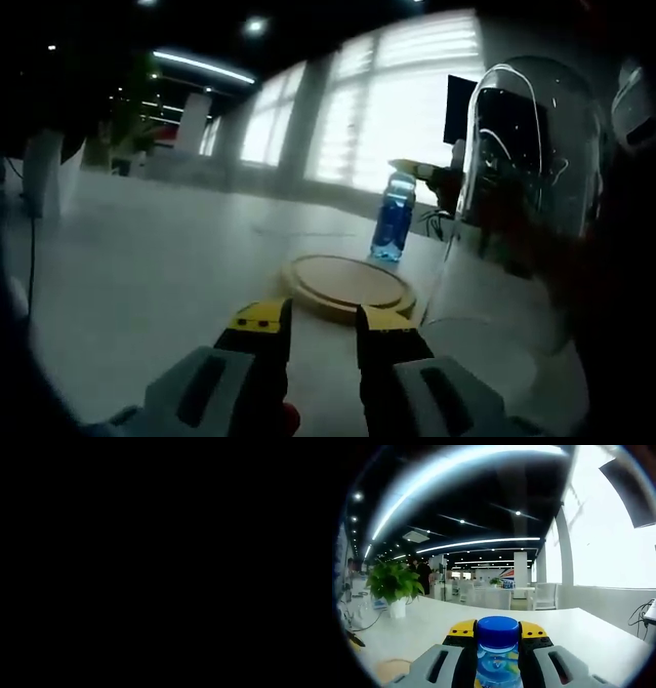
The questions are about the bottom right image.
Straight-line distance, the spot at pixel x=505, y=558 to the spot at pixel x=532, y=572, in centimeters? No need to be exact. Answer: They're about 156 cm apart.
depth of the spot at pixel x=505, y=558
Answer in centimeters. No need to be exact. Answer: 513 cm or so.
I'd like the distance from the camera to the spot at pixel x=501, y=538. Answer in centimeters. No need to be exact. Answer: It's about 393 cm away.
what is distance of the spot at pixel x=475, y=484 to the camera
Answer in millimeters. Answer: Approximately 1711 mm.
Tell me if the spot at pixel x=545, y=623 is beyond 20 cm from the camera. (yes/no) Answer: yes
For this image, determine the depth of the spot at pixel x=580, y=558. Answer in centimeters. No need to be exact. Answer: 142 cm from the camera.
